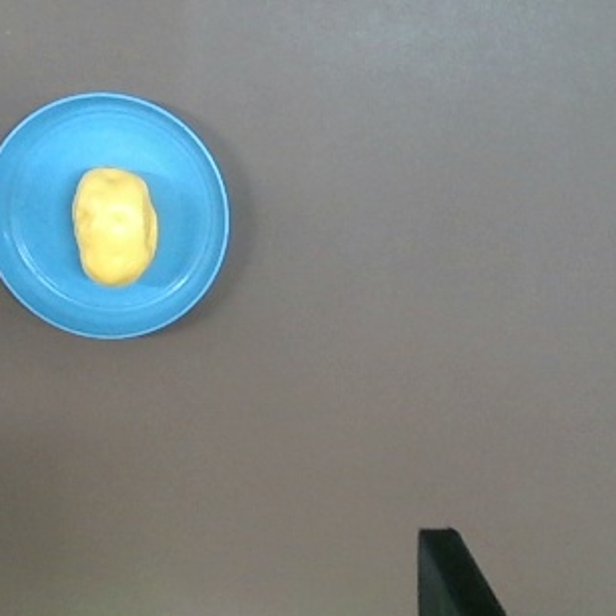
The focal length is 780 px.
* **the potato width, estimated (cm):** 6.3
* **real distance the potato at pixel (x=117, y=227) to the plate at pixel (x=27, y=269) (cm):** 10.7
* **length of the potato (cm):** 9.2
* **estimated depth of the potato (cm):** 58.6
